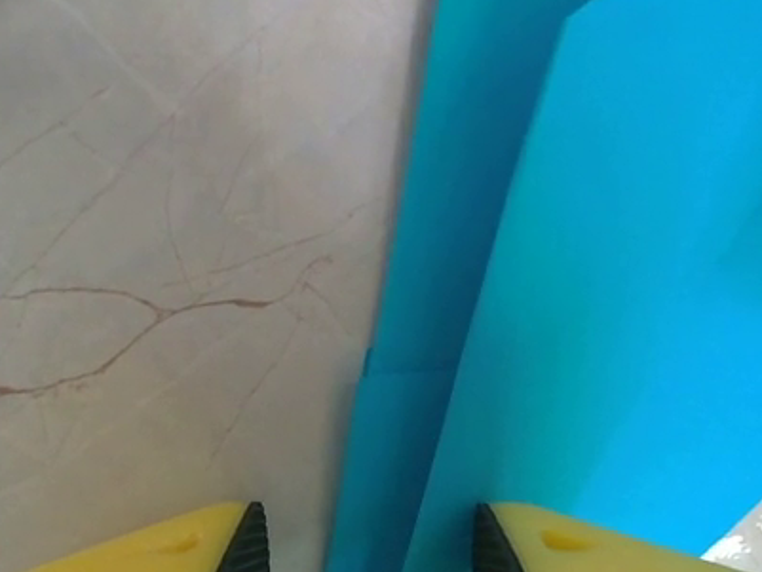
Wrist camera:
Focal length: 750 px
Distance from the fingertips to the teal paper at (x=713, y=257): 0.060 m.
